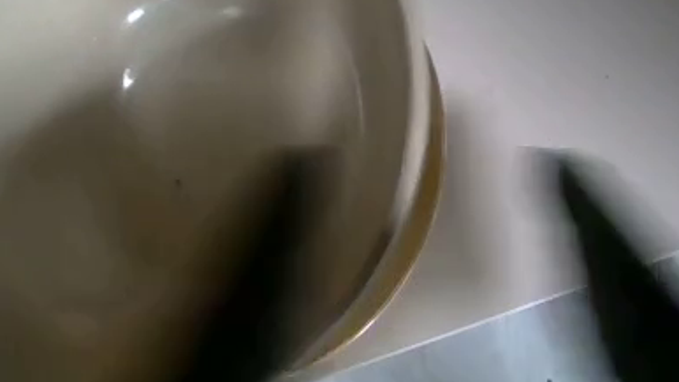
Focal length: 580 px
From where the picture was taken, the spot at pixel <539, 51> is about 18.0 cm away.
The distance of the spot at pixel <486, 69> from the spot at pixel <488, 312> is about 7.9 cm.
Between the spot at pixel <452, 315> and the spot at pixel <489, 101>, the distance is 7.1 cm.
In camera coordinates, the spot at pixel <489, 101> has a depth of 18.4 cm.
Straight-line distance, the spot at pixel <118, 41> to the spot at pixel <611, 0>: 15.0 cm.
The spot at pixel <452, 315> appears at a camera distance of 18.2 cm.
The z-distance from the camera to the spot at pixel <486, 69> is 18.5 cm.
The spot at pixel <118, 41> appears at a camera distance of 16.6 cm.
